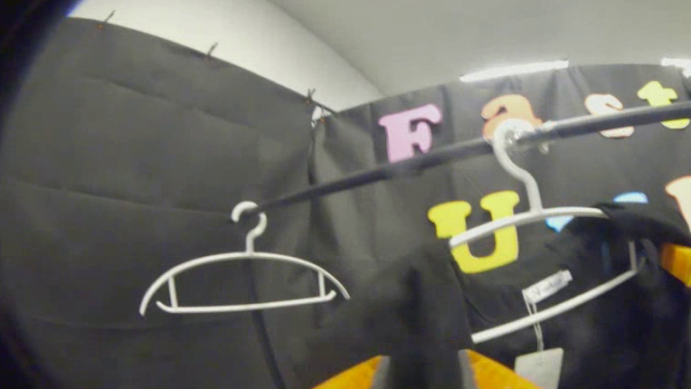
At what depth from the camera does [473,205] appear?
3.023ft

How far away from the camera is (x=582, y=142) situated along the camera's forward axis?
2.514 feet

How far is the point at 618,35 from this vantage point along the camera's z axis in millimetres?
1149

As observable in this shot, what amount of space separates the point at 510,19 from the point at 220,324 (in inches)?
107.93

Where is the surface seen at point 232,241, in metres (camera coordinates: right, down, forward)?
(-0.401, 0.173, 0.948)

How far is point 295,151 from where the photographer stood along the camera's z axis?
1354 mm

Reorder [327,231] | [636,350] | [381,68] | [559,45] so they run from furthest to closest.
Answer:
[381,68], [559,45], [327,231], [636,350]

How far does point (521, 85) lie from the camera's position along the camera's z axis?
1006 millimetres

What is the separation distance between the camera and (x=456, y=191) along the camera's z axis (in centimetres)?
98.1

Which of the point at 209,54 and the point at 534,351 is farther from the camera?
the point at 209,54

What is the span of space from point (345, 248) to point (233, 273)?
44.4cm

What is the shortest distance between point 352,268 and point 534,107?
41.12 inches

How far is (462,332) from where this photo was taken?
0.141 metres

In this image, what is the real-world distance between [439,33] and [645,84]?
1.806 m

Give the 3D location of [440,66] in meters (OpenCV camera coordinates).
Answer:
(0.817, -1.407, 2.409)

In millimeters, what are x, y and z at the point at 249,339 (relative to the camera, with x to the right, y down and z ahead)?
(-363, 538, 839)

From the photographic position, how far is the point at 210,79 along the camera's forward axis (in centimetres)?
107.6

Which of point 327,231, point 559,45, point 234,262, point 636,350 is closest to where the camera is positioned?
point 636,350

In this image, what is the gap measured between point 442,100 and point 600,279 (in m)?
1.165

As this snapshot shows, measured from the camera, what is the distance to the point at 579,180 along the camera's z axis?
0.737m

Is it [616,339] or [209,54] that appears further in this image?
[209,54]

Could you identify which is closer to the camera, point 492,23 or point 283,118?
point 283,118

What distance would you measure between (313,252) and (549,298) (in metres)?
1.062
